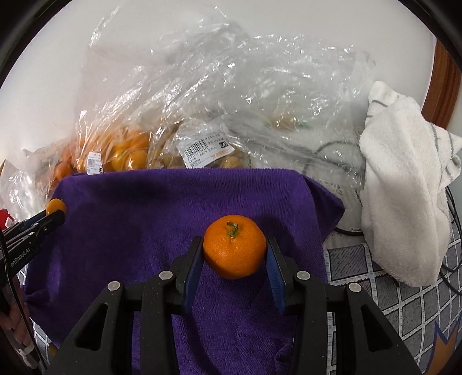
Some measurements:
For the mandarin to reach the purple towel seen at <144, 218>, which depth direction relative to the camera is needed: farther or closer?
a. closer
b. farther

b

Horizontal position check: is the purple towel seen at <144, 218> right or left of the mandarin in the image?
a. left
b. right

a

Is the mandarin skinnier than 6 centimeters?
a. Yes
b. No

a

